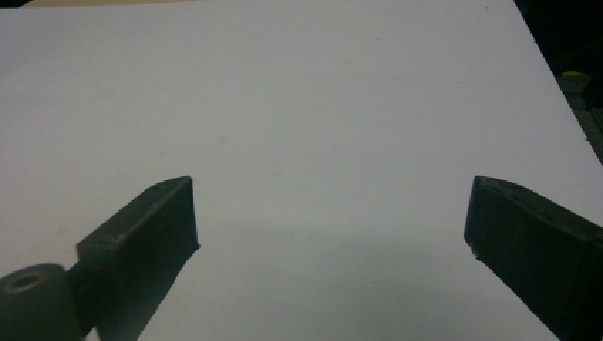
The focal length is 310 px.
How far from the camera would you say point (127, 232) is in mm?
64

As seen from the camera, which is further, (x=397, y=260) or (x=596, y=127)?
(x=596, y=127)

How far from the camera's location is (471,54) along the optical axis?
27.3 cm

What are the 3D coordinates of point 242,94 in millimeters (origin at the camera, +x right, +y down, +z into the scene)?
(-53, -69, 280)

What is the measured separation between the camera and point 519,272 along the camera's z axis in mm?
78

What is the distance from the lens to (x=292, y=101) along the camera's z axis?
0.860 feet

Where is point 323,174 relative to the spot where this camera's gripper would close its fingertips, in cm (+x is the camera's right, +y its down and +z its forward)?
(0.6, -0.4, 9.2)

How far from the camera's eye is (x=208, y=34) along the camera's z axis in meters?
0.373

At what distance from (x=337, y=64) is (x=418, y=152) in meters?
0.129

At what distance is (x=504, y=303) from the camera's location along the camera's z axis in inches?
5.49

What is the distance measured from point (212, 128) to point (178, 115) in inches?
1.67

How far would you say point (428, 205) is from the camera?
17.8cm

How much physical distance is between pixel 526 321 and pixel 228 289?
0.139 meters

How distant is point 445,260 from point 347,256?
49mm

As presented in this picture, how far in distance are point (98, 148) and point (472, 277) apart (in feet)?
0.928

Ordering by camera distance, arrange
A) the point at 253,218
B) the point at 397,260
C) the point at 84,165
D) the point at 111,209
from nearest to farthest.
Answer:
the point at 397,260
the point at 253,218
the point at 111,209
the point at 84,165

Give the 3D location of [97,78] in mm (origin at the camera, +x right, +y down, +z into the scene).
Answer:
(-226, -101, 340)

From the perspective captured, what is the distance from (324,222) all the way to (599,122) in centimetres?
145.2

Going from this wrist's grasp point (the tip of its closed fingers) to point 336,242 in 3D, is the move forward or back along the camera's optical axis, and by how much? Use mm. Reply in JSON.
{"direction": "forward", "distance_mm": 58}

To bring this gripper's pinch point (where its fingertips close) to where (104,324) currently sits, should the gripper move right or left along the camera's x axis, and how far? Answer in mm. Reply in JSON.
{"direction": "left", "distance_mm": 48}

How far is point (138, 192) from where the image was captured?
216 millimetres

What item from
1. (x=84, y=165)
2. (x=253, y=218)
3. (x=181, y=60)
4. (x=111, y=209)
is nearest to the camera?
(x=253, y=218)

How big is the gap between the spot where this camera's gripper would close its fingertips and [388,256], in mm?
72

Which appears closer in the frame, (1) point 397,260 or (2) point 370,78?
(1) point 397,260

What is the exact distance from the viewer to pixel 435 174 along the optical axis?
19.3 centimetres

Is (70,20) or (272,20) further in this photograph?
(70,20)

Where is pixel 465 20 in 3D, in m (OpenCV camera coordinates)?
(0.169, -0.153, 0.314)
